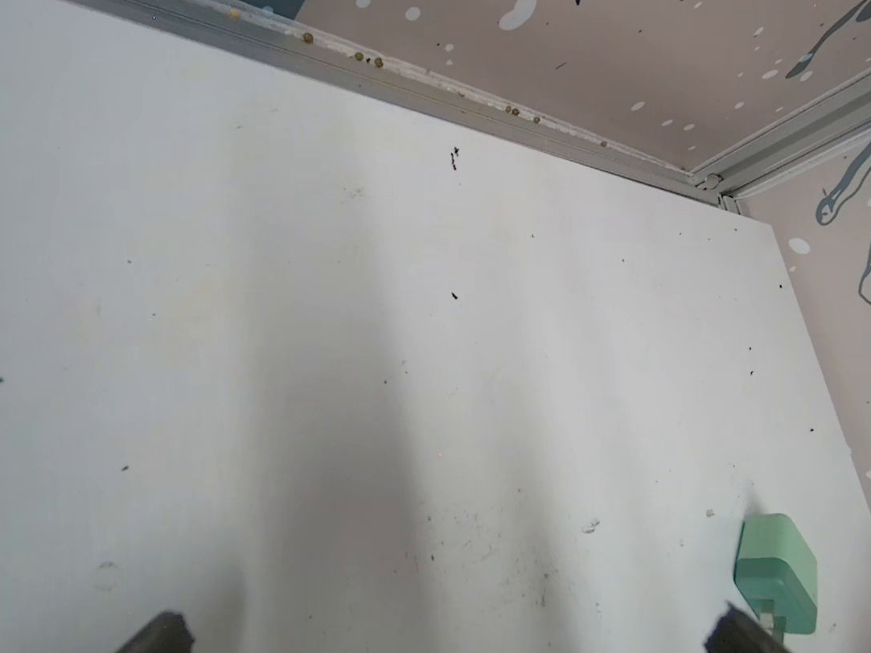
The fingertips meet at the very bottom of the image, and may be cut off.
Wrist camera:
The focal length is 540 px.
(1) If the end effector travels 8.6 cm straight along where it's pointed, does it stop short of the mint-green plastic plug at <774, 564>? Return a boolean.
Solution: True
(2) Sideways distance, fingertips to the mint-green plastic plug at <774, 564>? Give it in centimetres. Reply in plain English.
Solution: Close to 17.9 cm right.
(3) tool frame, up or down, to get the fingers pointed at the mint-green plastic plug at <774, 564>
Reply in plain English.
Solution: Shift down.
